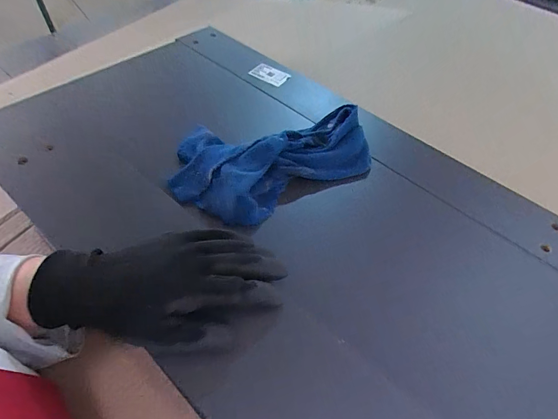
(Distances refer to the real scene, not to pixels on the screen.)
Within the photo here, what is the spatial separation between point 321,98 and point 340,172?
0.839ft

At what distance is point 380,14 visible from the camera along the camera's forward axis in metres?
0.787

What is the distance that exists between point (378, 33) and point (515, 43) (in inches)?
20.81

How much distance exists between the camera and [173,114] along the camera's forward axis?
2.268ft

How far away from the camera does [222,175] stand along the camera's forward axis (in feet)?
1.185

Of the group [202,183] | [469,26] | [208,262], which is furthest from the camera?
[469,26]

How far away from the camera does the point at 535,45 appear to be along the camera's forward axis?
1.046 meters

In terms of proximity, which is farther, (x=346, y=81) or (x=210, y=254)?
(x=346, y=81)

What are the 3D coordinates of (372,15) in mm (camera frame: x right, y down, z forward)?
(220, -458, 802)

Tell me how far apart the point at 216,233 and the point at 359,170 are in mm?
200

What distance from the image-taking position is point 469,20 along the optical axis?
3.201ft

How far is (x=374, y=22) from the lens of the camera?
0.789 meters

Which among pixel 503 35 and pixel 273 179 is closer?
pixel 273 179

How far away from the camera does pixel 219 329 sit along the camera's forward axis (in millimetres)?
255

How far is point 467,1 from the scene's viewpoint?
95.2 cm

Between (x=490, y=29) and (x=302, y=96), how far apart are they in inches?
31.62

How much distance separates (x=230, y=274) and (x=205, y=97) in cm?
47.6

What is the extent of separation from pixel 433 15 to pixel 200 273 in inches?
37.84

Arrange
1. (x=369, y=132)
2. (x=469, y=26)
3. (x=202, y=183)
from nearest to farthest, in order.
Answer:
1. (x=202, y=183)
2. (x=369, y=132)
3. (x=469, y=26)

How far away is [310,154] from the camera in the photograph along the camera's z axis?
0.402 m

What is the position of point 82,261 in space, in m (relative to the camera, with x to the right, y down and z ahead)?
(-0.151, 0.040, 0.257)

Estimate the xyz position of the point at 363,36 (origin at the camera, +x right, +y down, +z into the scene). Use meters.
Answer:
(0.217, -0.444, 0.869)

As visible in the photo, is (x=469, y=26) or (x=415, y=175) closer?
(x=415, y=175)
